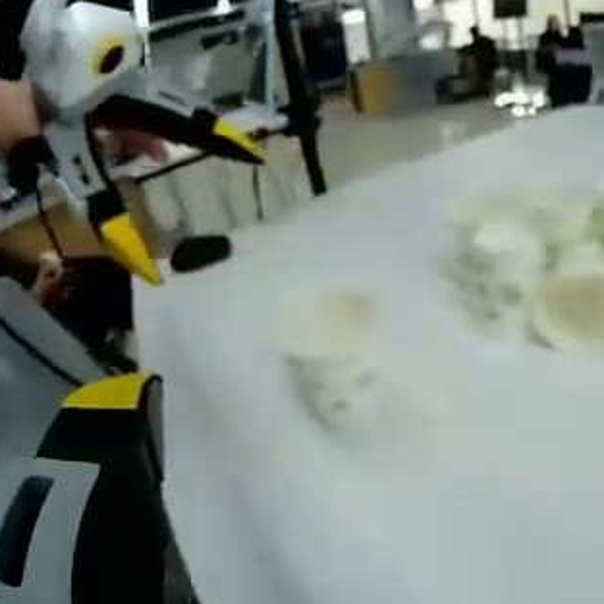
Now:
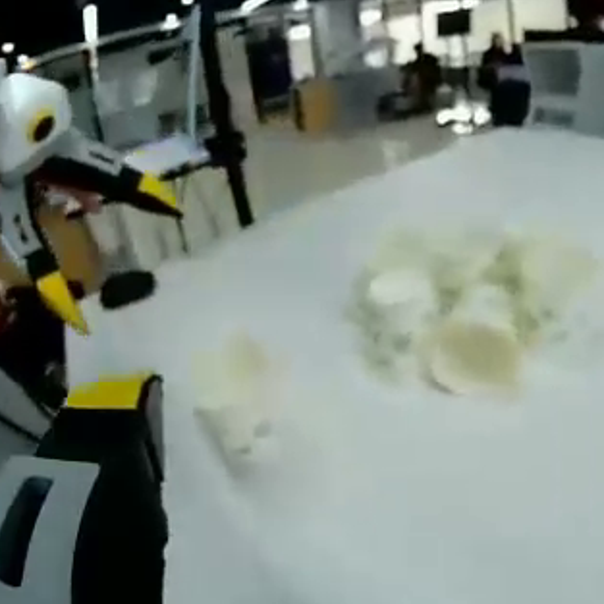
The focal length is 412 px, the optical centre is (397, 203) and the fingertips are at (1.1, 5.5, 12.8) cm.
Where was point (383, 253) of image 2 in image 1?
[476, 211]
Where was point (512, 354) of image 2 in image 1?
out of view
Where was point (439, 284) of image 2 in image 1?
[542, 238]
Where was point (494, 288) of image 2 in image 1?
[594, 245]
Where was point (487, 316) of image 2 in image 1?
[595, 268]
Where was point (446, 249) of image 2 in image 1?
[547, 204]
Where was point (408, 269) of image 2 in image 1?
[510, 221]
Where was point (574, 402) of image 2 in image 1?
out of view
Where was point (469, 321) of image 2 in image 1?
[579, 272]
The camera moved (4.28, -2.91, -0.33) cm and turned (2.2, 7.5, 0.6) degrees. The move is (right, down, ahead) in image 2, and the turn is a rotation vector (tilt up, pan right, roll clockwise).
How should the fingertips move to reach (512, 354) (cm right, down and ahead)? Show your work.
Same point in image 1: out of view, so can't triangulate
Depth ≈ 28.6 cm
Right of the camera ≈ 8.6 cm
Down from the camera ≈ 11.3 cm
Offset = (right, down, depth) - fingertips = (8.6, 11.3, 28.6) - (1.1, 5.5, 12.8) = (7.5, 5.8, 15.8) cm
Would closing now pinch that exact spot? no
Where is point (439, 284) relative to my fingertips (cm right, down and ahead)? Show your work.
Same point in image 1: (542, 238)
Lens distortion: too large to triangulate
Depth ≈ 36.1 cm
Right of the camera = (x - centre x) * depth / focal length = (439 - 397) * 36.1 / 412 = 3.7 cm
Down from the camera = (y - centre y) * depth / focal length = (284 - 203) * 36.1 / 412 = 7.1 cm
Offset = (right, down, depth) - fingertips = (3.7, 7.1, 36.1) - (1.1, 5.5, 12.8) = (2.6, 1.6, 23.3) cm
Would closing now pinch that exact spot? no
